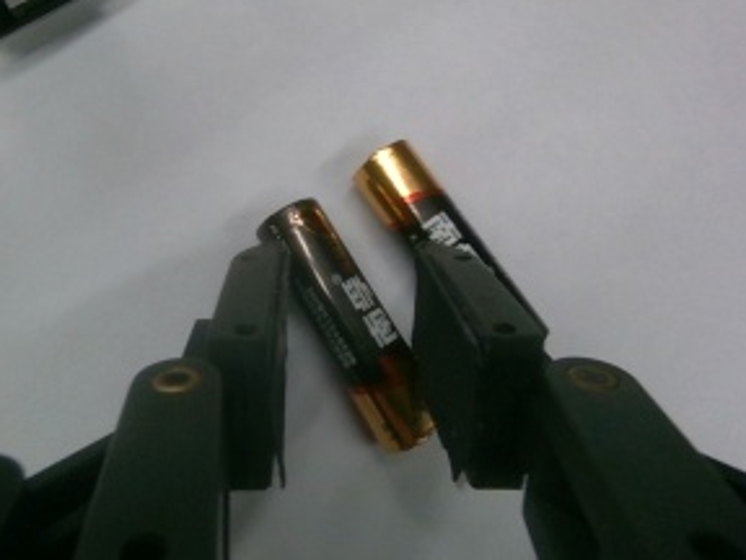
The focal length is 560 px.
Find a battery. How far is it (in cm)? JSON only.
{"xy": [369, 351], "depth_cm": 10.4}
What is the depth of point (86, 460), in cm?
6.4
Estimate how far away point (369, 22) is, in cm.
14.1
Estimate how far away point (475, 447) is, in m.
0.073
